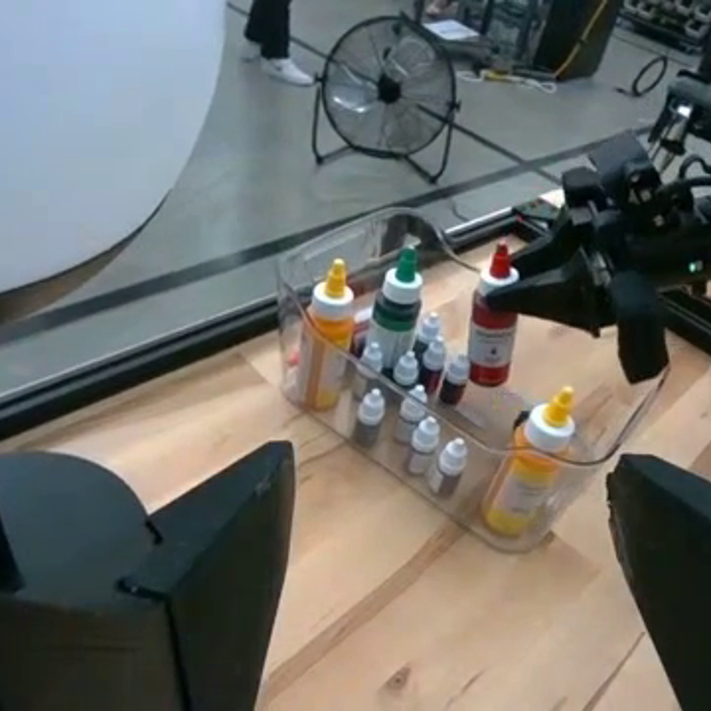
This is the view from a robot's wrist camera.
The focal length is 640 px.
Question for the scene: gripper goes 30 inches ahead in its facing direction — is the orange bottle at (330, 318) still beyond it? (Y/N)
N
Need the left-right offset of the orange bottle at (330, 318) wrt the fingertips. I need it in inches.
2.3 inches to the left
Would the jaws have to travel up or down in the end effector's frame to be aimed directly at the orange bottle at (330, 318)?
down
